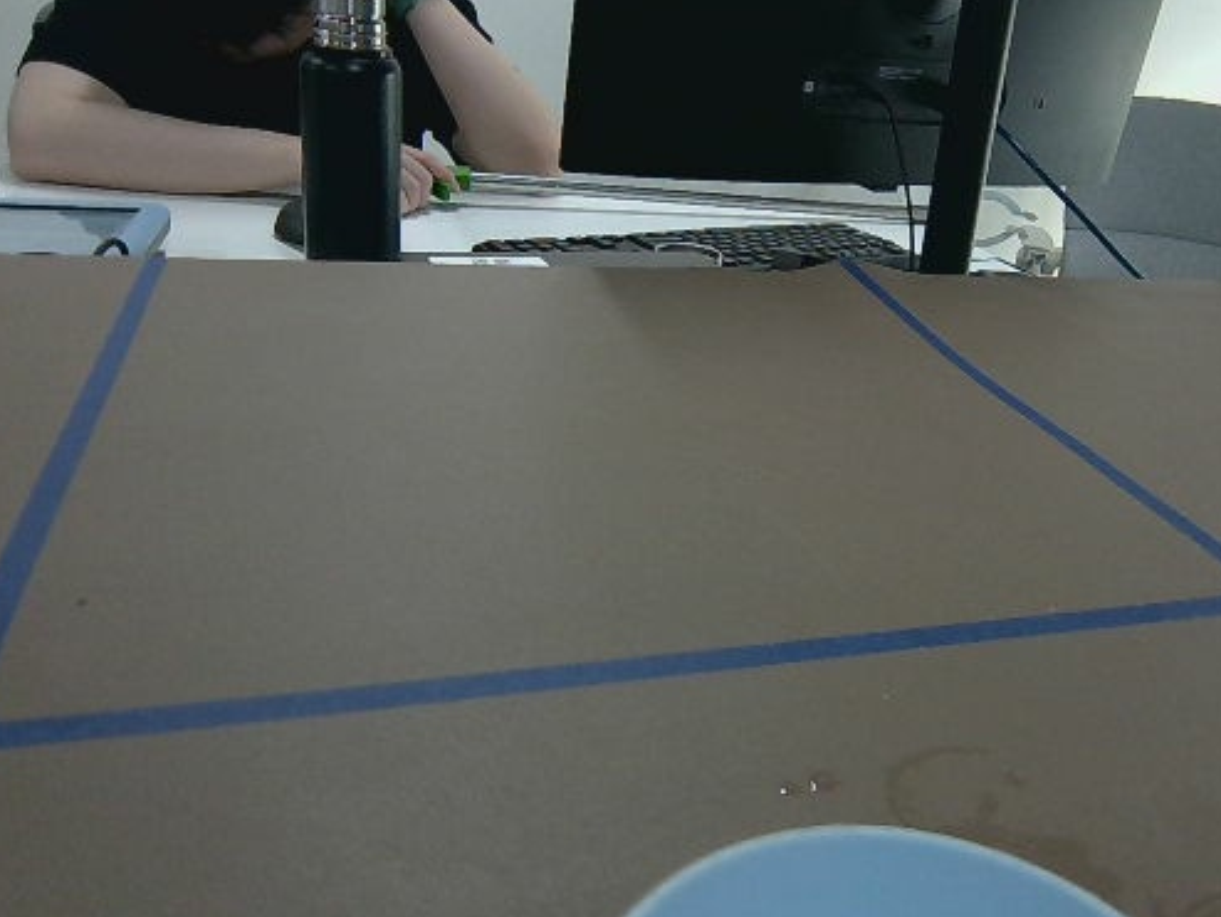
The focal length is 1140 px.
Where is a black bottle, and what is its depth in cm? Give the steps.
Location: (352, 85)
Edge pixels: (302, 124), (399, 124)
Size in the image = 399 − 302 = 97 px
Real size ≈ 6.7 cm
Depth = focal length × real size ÷ size in the image = 1140 × 6.7 ÷ 97 = 78.7 cm
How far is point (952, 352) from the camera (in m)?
0.62
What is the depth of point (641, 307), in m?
0.63
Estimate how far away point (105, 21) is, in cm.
112.8
